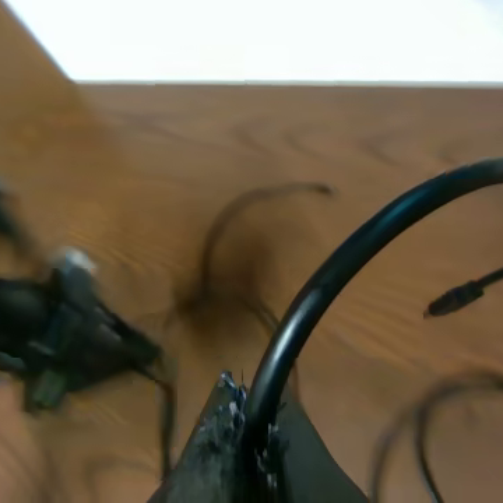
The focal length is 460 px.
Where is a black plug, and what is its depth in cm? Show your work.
Position in the image: (463, 294)
Opposite edges: (425, 314), (480, 286)
Size in pixels = sqrt((480 - 425)^2 + (314 - 286)^2) = 62 px
True size ≈ 5.5 cm
Depth = focal length * true size / size in pixels = 460 * 5.5 / 62 = 40.8 cm
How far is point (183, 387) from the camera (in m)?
0.48
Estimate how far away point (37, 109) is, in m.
0.93
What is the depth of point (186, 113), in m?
0.74
